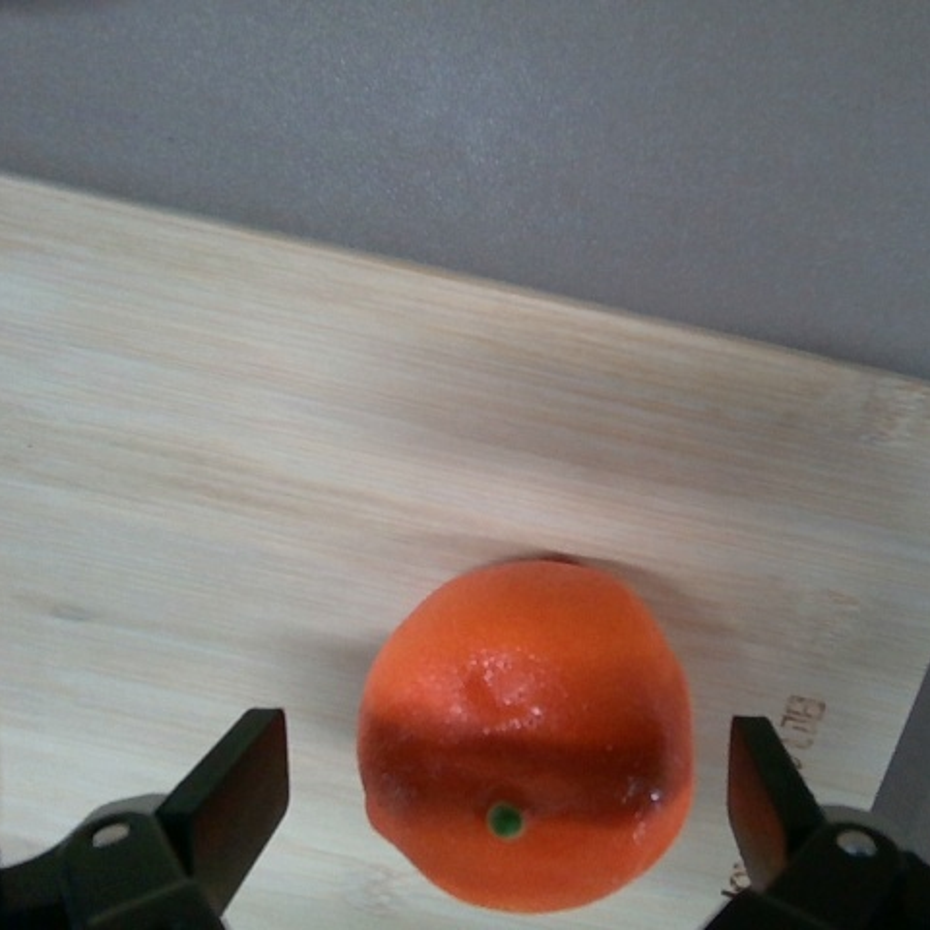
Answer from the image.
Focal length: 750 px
Q: I need to point straight at the cutting board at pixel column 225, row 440. How much left/right, how much up/down? Reply in plain English.
A: Approximately 7.1 cm left and 6.8 cm up.
Q: How far is the orange from me, looking through this camera? Reply in plain English.
A: It's about 14.4 cm away.
Q: up or down in the picture so the gripper points at the orange
Reply in plain English.
A: Head up to aim at the orange.
Q: Quick one: lateral offset from the jaws to the orange? Reply in plain English.
A: 0.5 cm right or so.
